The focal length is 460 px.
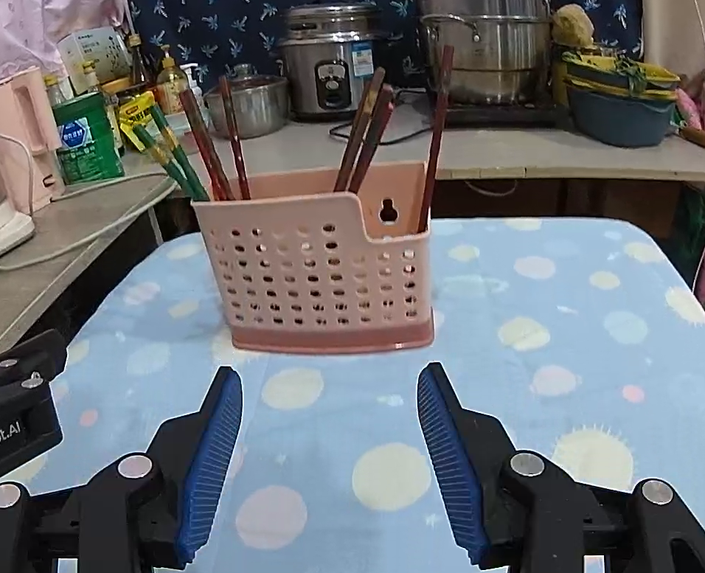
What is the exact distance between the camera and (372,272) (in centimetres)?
35.2

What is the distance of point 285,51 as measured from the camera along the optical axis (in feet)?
2.910

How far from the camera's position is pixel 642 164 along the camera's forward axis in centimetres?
63.5

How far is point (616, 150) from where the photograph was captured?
2.268 feet

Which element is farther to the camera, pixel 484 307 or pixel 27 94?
pixel 27 94

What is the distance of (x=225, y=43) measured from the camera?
112.4 centimetres

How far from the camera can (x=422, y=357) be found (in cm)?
37.6

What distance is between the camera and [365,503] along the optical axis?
10.59 inches

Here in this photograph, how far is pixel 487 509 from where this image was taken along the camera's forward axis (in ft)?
0.233

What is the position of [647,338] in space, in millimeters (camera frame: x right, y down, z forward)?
(264, 49, 347)

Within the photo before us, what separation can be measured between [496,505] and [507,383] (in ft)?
0.934

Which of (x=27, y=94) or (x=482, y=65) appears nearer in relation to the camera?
(x=27, y=94)

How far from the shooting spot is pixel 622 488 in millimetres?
240

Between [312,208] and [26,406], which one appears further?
[312,208]

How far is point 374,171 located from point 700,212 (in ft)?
2.606

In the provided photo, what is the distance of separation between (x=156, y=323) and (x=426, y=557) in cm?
35.9

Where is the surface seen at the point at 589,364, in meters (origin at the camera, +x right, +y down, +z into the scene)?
(0.195, 0.066, 0.337)

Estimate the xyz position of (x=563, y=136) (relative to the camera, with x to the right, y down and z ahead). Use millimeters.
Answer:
(401, -278, 766)

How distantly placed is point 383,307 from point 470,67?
0.610 m

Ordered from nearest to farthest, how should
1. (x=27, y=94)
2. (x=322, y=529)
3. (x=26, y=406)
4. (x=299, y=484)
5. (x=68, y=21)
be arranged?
(x=26, y=406), (x=322, y=529), (x=299, y=484), (x=27, y=94), (x=68, y=21)

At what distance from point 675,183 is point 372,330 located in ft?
2.414

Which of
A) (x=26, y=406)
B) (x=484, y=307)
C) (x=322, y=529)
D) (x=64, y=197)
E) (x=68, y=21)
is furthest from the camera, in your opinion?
(x=68, y=21)

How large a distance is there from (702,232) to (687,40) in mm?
518
